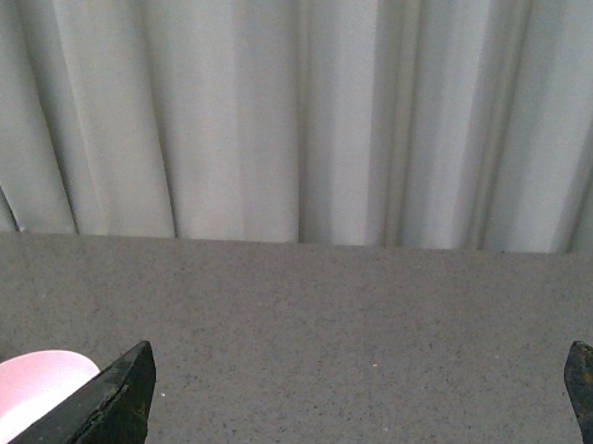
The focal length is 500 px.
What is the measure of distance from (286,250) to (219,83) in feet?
0.753

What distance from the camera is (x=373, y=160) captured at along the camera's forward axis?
644 mm

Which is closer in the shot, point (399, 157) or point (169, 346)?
point (169, 346)

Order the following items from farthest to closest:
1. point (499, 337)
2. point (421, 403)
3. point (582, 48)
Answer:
1. point (582, 48)
2. point (499, 337)
3. point (421, 403)

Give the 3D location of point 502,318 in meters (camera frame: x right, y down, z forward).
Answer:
(0.230, 0.108, 0.547)

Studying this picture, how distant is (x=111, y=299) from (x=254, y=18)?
35.9 cm

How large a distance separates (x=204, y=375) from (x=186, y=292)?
139mm

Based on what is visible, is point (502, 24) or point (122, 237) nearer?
point (502, 24)

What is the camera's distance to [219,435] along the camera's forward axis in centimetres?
41.9

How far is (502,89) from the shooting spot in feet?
2.039

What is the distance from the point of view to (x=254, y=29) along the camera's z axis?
565 mm

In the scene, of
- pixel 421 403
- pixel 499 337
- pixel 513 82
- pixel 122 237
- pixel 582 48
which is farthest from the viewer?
pixel 122 237

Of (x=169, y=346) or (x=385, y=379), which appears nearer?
(x=385, y=379)

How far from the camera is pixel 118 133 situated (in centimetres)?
63.0

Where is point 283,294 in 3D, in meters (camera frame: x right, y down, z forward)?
(-0.015, 0.087, 0.590)

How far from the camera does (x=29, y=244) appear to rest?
69.4cm

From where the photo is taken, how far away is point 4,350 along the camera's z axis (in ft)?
1.699

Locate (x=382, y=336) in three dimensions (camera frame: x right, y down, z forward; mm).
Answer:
(90, 121, 523)

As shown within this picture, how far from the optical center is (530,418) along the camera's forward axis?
42.8cm

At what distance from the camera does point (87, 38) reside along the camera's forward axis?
568mm

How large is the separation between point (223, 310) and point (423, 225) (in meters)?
0.313

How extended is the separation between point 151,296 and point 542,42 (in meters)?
0.548

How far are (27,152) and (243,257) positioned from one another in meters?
0.308
